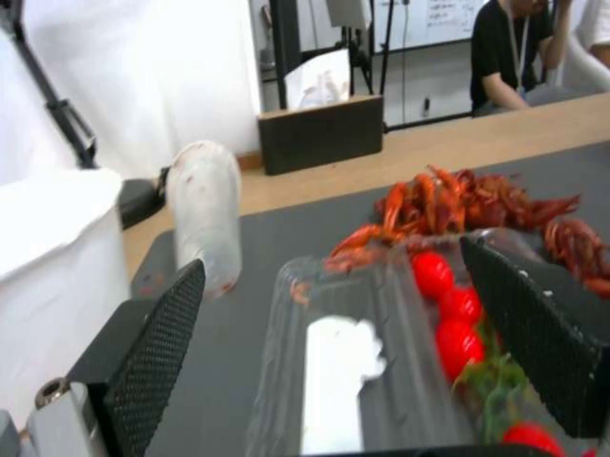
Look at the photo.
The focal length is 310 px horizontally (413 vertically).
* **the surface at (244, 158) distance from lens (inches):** 23.8
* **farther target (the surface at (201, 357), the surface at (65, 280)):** surface at (201, 357)
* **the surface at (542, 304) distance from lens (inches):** 3.1
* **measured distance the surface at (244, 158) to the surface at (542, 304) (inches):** 22.3
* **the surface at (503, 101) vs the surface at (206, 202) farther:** surface at (503, 101)
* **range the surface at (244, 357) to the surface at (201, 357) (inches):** 1.5
